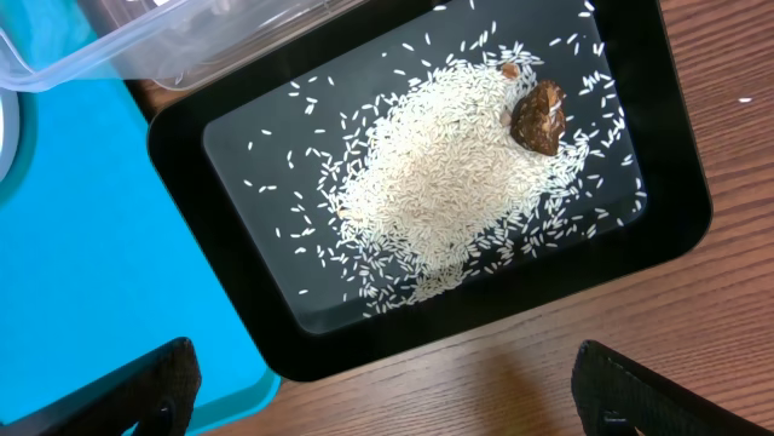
Does the shallow black rectangular tray @ column 307, row 356 lie left or right of the jaws?

left

Could you tell me the side and height adjustment to line the gripper up with the small brown food scrap @ column 538, row 122? Give it in meters.

right: 0.079 meters / up: 0.031 meters

How far to go forward till I'm level with the shallow black rectangular tray @ column 307, row 356? Give it in meters.

0.134 meters

What is the forward (approach-axis) distance from the jaw tips to the small brown food scrap @ column 538, row 122? Give it in meters.

0.133 meters

